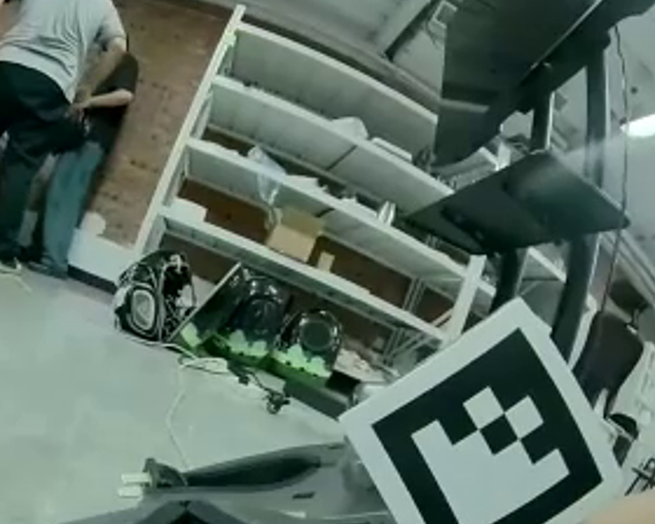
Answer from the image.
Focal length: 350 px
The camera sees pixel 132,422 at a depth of 0.5 m.
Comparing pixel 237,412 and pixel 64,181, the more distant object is pixel 64,181.
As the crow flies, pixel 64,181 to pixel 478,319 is 3.4 m.
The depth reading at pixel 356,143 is 2.3 m.
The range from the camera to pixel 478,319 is 3.3 m.
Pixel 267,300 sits 1.6 m from the camera.
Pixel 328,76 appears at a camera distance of 2.4 m.
